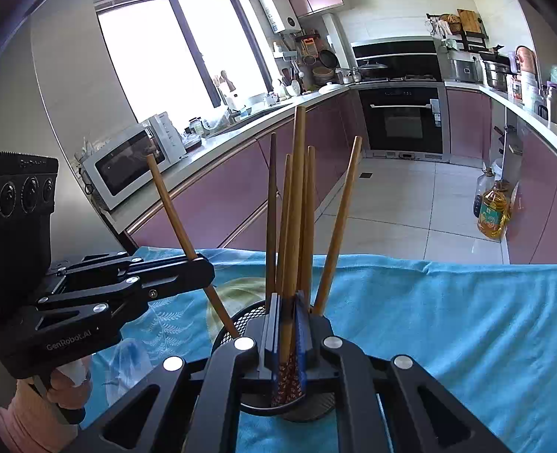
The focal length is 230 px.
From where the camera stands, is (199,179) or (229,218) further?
(229,218)

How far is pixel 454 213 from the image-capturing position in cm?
121.5

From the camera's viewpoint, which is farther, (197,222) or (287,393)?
(197,222)

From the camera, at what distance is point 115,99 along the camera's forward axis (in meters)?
0.916

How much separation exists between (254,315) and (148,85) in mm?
1657

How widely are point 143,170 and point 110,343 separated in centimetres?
95.0

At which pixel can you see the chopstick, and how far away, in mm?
(296,216), 139 mm

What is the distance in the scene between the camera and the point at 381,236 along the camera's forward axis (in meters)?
1.319

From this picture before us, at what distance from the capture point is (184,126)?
4.719ft

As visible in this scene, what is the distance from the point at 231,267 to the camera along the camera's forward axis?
358mm

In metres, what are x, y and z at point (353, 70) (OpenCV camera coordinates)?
(0.795, -1.721, 1.977)

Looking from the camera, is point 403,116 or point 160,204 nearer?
point 160,204

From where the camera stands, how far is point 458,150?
153.6cm

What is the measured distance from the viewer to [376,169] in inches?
78.08

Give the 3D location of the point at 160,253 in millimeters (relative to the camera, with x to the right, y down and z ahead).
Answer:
(-289, 60, 502)

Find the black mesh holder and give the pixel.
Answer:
[242, 321]

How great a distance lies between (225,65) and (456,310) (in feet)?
7.242

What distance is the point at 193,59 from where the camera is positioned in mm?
1358

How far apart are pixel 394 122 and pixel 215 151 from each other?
5.792 feet
